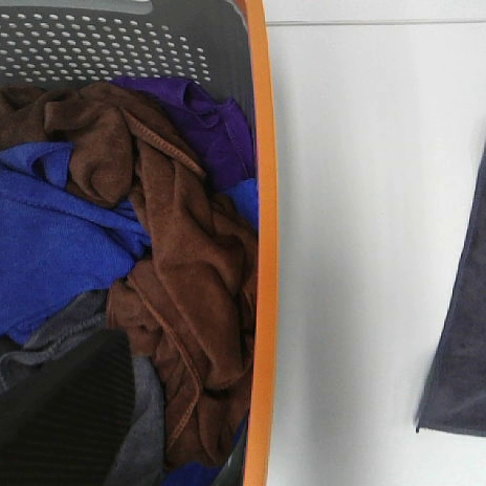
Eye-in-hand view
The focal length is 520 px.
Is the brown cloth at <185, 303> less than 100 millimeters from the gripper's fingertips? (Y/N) N
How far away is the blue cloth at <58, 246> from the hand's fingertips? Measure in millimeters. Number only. 303
